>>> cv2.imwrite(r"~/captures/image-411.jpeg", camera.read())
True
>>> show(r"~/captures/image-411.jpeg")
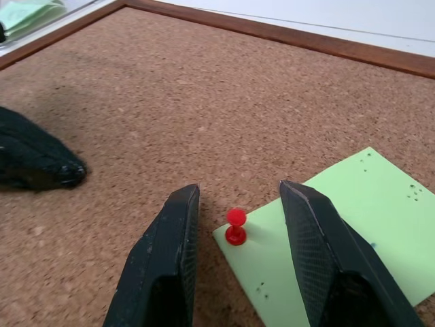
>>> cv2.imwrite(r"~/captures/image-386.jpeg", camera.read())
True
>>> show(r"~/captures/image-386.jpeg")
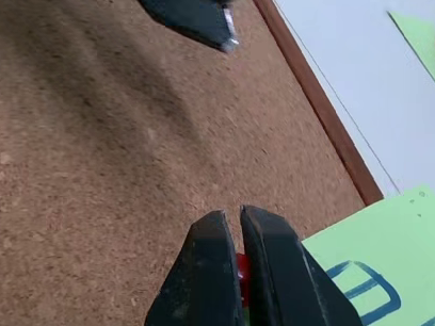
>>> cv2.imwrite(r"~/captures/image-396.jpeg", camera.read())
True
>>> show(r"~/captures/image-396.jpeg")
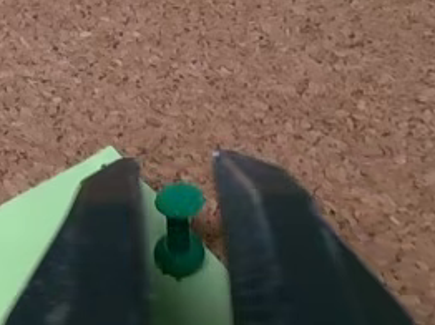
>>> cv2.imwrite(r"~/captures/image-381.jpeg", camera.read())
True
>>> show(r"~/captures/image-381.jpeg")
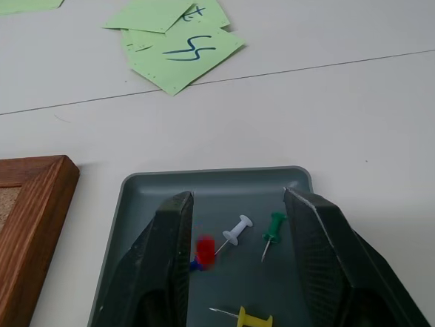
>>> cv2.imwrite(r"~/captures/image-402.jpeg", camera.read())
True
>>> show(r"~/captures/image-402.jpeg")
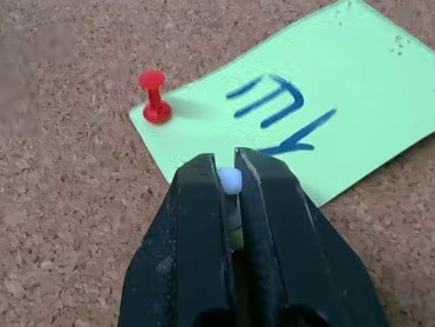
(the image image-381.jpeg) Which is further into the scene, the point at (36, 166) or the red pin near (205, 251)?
point at (36, 166)
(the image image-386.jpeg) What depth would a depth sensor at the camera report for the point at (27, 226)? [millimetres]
132
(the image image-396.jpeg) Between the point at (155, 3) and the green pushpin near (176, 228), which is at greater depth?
point at (155, 3)
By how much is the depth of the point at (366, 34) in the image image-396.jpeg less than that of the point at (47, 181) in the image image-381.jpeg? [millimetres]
24
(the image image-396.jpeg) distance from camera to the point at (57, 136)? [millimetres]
117
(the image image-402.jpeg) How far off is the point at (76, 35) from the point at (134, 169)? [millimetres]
61
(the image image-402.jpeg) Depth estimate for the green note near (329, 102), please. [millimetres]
123
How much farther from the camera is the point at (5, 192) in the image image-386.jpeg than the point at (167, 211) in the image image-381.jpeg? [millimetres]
58
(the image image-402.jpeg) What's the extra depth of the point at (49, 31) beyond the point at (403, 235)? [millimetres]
50
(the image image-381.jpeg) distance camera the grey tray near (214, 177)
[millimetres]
162
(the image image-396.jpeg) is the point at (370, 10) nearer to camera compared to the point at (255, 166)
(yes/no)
no
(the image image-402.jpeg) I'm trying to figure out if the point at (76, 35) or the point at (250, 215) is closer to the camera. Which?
point at (250, 215)
